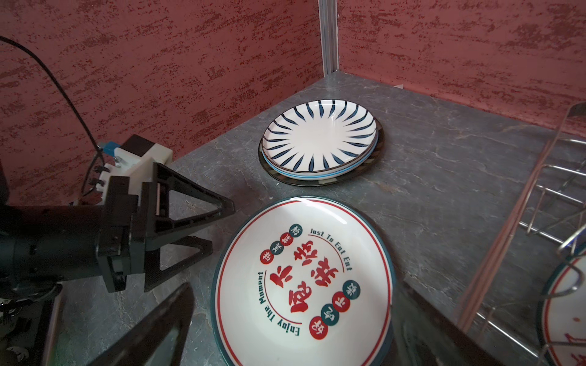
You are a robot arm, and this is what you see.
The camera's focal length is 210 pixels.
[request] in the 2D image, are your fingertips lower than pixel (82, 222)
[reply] yes
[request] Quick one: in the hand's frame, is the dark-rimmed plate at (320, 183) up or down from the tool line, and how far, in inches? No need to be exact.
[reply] down: 2in
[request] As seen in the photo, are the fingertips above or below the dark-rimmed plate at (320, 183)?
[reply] below
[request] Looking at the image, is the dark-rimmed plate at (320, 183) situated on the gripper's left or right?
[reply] right
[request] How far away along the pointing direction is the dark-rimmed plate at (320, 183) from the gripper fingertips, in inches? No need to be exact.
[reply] ~8in
